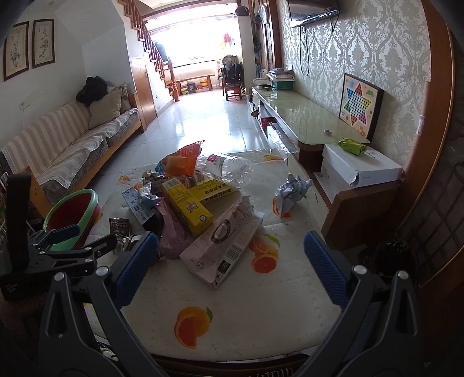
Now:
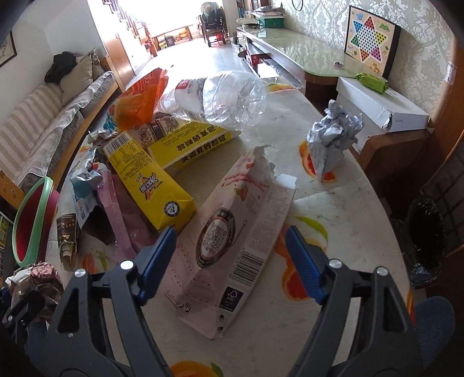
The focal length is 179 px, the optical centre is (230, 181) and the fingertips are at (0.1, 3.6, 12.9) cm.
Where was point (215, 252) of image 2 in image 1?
[220, 237]
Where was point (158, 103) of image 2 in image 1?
[195, 165]
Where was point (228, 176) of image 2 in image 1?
[230, 208]
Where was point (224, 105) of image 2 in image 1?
[231, 173]
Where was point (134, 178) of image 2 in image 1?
[184, 203]
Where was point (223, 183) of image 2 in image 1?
[227, 211]
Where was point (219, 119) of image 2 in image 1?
[228, 180]
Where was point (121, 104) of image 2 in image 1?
[173, 161]
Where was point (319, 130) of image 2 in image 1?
[281, 189]
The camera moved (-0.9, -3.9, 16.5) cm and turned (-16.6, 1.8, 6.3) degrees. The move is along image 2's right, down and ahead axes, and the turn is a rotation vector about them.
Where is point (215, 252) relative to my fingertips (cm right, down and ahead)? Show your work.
Same point in image 1: (220, 237)
Lens distortion: small
Corrected for the turn = (220, 237) rotated by (16.6, -1.8, -6.3) degrees = (218, 185)
Parallax in y = 185 − 252 = -67 px
Pixels from centre = 185 − 181 = 4 px
Depth = (focal length × move down − pixels from centre × move ahead) ÷ parallax = (179 × (-3.9) − 4 × 16.5) ÷ (-67) = (-698.1 − 66) ÷ (-67) = -764.1 ÷ (-67) = 11.4 cm
Right of the camera ≈ -1.0 cm
Down from the camera ≈ 4.8 cm
From the fingertips = (right, down, depth) − fingertips = (-1.0, 4.8, 11.4) − (0.1, 3.6, 12.9) = (-1.1, 1.2, -1.5) cm
If I closed now, would that point be between the fingertips? yes
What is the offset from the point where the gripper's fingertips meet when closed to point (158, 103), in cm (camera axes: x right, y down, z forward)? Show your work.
Same point in image 1: (195, 165)
Lens distortion: too large to triangulate
Depth ≈ 17.6 cm
Right of the camera ≈ -8.2 cm
Down from the camera ≈ -8.8 cm
From the fingertips = (right, down, depth) − fingertips = (-8.2, -8.8, 17.6) − (0.1, 3.6, 12.9) = (-8.3, -12.4, 4.7) cm
If I closed now, would that point be between the fingertips? no
